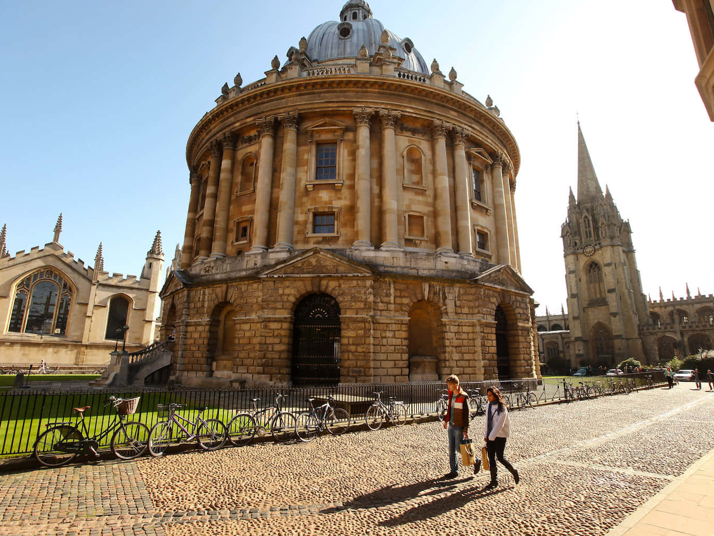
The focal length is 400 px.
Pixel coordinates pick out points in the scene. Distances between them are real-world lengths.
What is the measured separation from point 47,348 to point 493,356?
44.7m

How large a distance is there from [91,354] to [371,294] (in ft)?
130

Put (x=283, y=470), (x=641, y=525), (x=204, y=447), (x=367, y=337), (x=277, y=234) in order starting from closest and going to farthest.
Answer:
(x=641, y=525), (x=283, y=470), (x=204, y=447), (x=367, y=337), (x=277, y=234)

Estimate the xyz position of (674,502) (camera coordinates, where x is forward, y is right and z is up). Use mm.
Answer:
(5637, 4523, -3324)

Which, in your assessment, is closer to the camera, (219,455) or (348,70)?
(219,455)

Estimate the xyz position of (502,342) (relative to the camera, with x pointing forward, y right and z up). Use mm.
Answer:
(23235, 8511, -4331)

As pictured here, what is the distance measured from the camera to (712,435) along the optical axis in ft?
36.2

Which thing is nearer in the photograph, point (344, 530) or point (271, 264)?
point (344, 530)

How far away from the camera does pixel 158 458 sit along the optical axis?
28.2ft

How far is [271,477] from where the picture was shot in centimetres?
721

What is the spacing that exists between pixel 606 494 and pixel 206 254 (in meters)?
23.3

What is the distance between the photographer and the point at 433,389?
1799 cm

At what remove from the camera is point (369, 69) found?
2372 cm

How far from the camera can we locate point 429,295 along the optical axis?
2027 cm

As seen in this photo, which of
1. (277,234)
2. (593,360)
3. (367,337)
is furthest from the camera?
(593,360)

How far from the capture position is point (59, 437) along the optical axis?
8.44 m

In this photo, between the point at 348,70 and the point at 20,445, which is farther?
the point at 348,70

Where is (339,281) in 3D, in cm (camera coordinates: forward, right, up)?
(1958, -86, -65)

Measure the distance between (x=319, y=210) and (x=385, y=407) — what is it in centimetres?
1283

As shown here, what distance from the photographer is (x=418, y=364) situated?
1995cm

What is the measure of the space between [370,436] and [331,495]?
484 cm

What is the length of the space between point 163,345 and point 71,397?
7556mm

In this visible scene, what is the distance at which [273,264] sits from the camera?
66.6 feet
